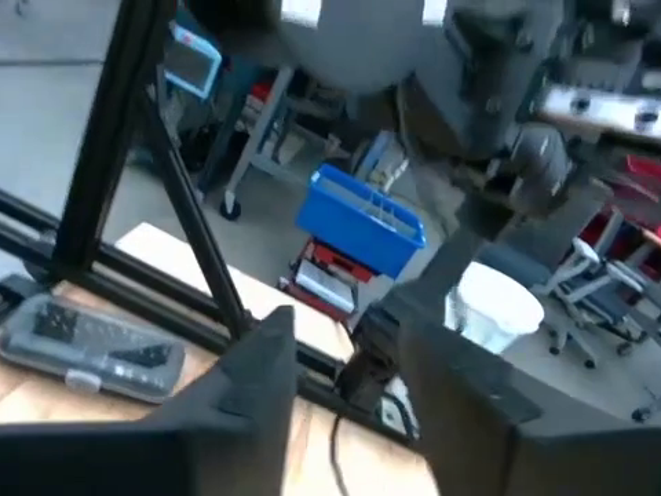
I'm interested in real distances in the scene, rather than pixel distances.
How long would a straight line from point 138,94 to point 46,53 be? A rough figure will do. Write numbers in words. three hundred forty-four centimetres
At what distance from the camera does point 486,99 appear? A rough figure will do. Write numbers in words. sixteen centimetres
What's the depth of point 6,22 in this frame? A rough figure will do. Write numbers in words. three hundred eleven centimetres
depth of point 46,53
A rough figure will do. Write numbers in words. three hundred two centimetres
